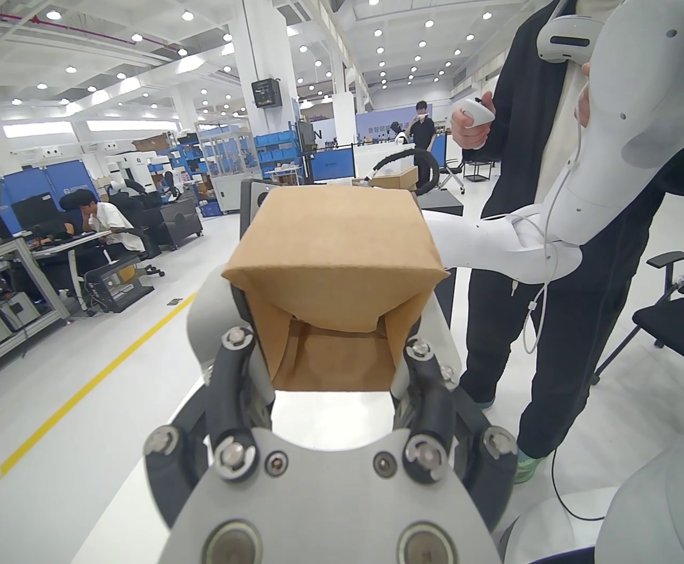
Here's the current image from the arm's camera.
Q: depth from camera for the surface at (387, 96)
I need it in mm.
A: about 6518 millimeters
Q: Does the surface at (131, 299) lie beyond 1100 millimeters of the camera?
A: yes
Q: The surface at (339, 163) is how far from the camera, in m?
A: about 6.420 meters
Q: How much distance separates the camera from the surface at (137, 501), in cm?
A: about 42.3 centimeters
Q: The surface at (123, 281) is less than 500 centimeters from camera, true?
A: yes
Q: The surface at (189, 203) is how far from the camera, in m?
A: about 4.072 meters
